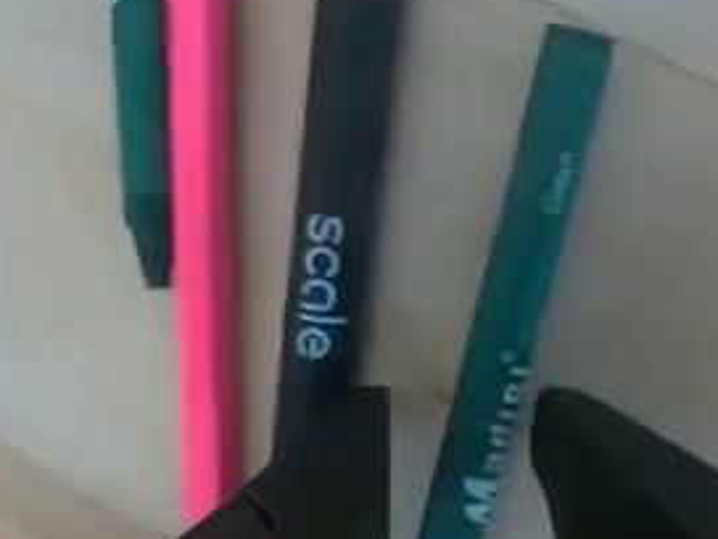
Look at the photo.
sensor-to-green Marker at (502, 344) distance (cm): 10
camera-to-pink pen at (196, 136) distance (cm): 10
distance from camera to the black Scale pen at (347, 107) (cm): 10
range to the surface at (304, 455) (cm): 8
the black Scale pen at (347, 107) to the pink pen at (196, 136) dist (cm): 2
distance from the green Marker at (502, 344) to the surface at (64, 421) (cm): 6
